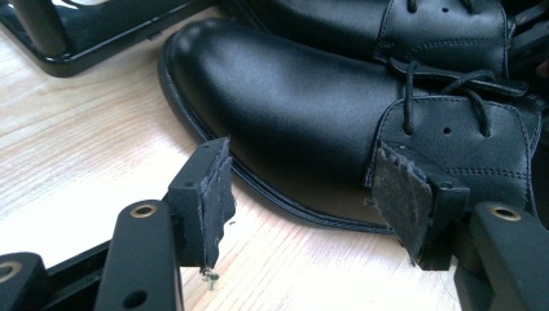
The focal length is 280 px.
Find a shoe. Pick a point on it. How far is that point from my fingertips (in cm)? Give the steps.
Where the fingertips would meet: pixel (299, 160), depth ≈ 11.2 cm
Shoe: pixel (307, 105), depth ≈ 15.1 cm
Ahead = object depth - fingertip depth = 15.1 - 11.2 = 3.9 cm
Right of the fingertips ≈ 0.8 cm
Down from the fingertips ≈ -2.9 cm
Straight-line distance = √(ahead² + right² + down²) = √(3.9² + 0.8² + (-2.9)²) = 4.9 cm
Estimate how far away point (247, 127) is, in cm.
15.5
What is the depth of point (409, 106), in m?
0.142
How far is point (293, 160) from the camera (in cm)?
15.6
